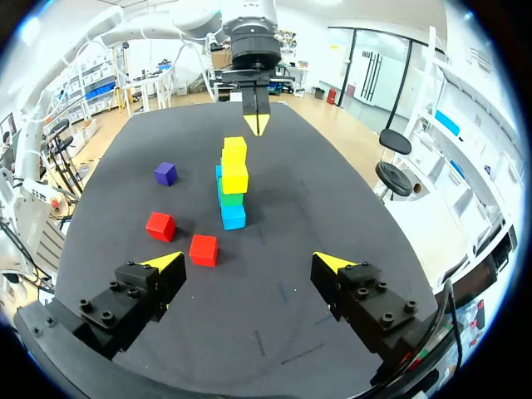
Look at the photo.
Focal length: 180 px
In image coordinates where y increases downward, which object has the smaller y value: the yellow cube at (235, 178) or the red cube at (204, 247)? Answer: the yellow cube
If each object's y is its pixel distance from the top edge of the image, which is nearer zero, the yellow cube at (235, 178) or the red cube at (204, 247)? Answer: the yellow cube
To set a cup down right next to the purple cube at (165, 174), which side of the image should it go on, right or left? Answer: left
